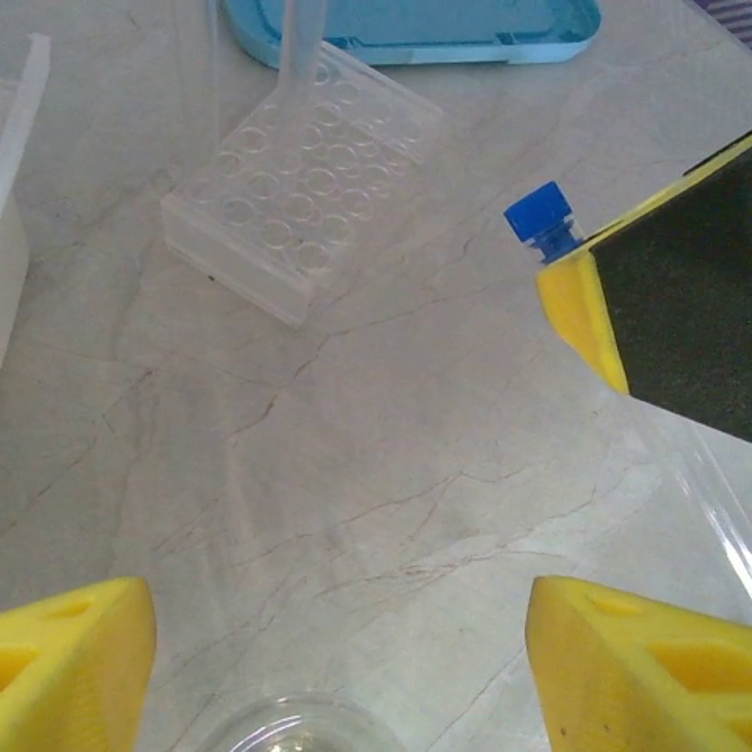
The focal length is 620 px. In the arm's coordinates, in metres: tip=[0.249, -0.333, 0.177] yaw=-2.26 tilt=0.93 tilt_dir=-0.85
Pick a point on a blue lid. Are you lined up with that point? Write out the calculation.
Blue lid: pixel (387, 32)
Spot straight below the gripper: (256, 654)
Gap right in the picture ≈ 0.062 m
Gap up in the picture ≈ 0.345 m
Picture right, in the arm's axes = (cos(yaw), sin(yaw)) = (cos(-2.26), sin(-2.26)) = (-0.636, -0.772)
Picture up, in the arm's axes = (-sin(yaw), cos(yaw)) = (0.772, -0.636)
Move = gap right × picture right + gap up × picture up = 0.062 × (-0.636, -0.772) + 0.345 × (0.772, -0.636) = (0.227, -0.267) m
New position = tip + move = (0.249, -0.333) + (0.227, -0.267) = (0.476, -0.600) m
Length of the move = √(0.227² + (-0.267)²) = 0.350 m
Lined up (within 0.02 m)? 0.350 ≥ 0.02, so no
